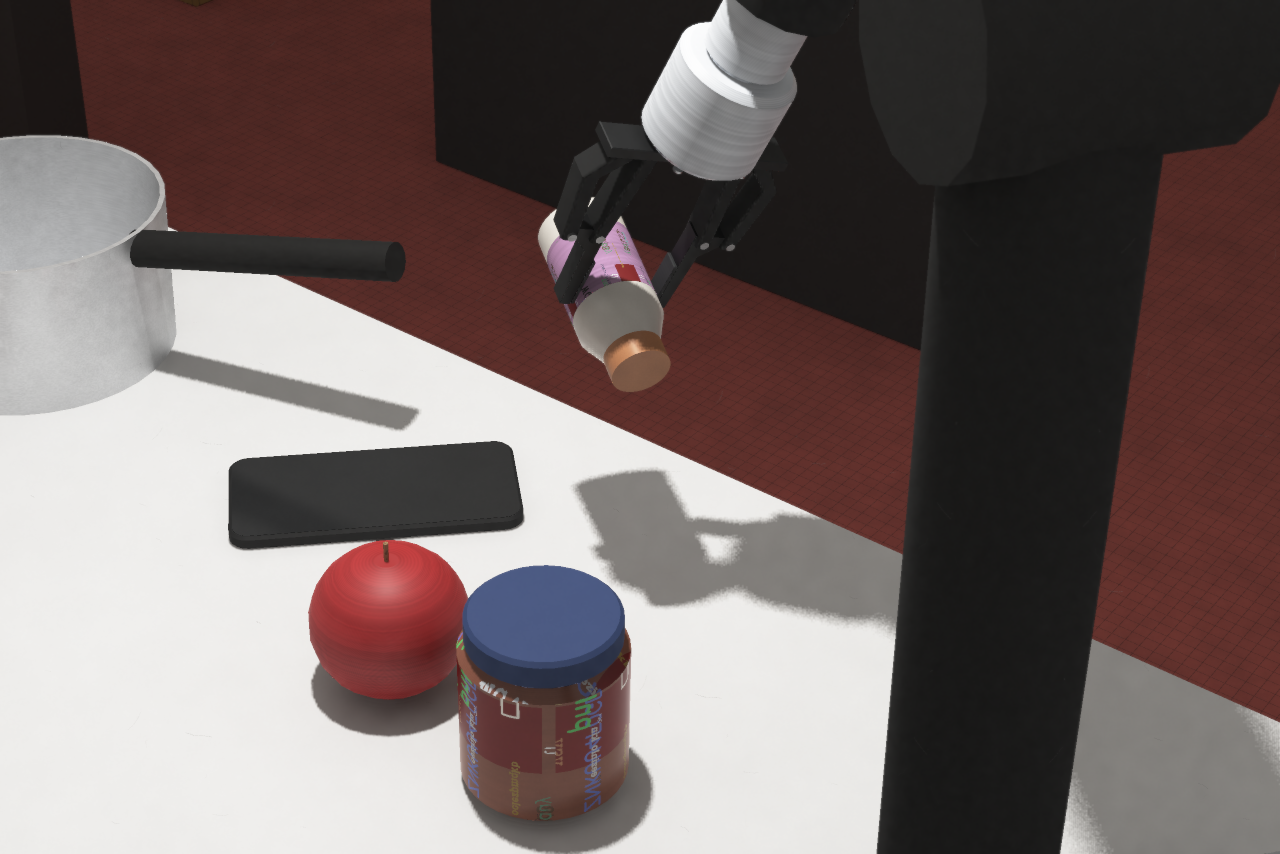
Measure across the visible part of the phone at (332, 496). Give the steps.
Actual size ≈ 15.7 cm
Endpoints: (228, 504), (518, 483)
Size in pixels = √((518 - 228)² + (504 - 483)²) = 291 px
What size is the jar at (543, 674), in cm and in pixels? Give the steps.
Actual size ≈ 11.5 cm
Endpoints: (543, 565), (543, 820)
Size in pixels = 820 - 565 = 255 px
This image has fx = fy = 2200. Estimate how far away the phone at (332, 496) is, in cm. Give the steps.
Distance from the camera = focal length · actual size / size in pixels = 2200 · 15.7 / 291 = 118.7 cm
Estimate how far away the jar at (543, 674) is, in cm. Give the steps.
Distance from the camera = focal length · actual size / size in pixels = 2200 · 11.5 / 255 = 99.2 cm
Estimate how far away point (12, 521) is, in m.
1.181
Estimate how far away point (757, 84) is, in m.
0.975
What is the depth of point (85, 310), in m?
1.243
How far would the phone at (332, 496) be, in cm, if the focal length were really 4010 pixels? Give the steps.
Distance from the camera = focal length · actual size / size in pixels = 4010 · 15.7 / 291 = 216.3 cm
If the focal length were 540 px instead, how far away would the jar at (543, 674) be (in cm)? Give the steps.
Distance from the camera = focal length · actual size / size in pixels = 540 · 11.5 / 255 = 24.4 cm
